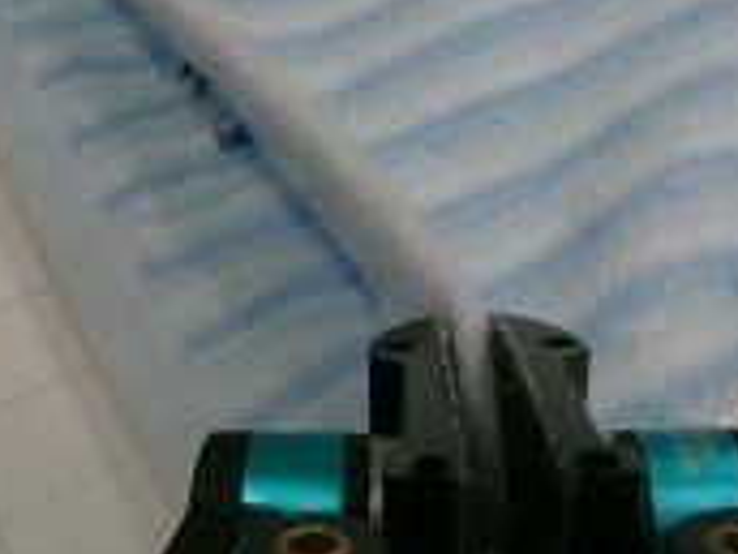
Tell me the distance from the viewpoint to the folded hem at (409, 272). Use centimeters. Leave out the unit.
12.8
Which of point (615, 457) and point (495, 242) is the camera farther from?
point (495, 242)
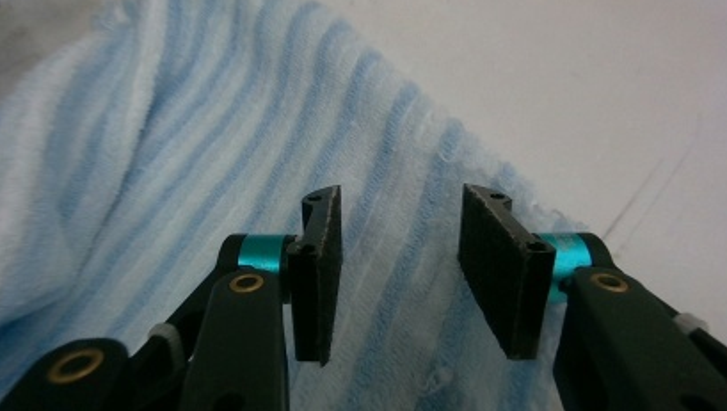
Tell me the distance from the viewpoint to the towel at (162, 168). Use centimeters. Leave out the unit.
14.9
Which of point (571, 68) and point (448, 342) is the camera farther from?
point (571, 68)
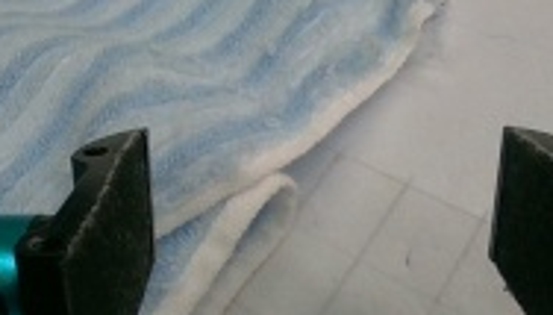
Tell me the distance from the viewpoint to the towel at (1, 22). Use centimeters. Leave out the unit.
19.3
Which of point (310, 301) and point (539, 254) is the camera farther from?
point (310, 301)
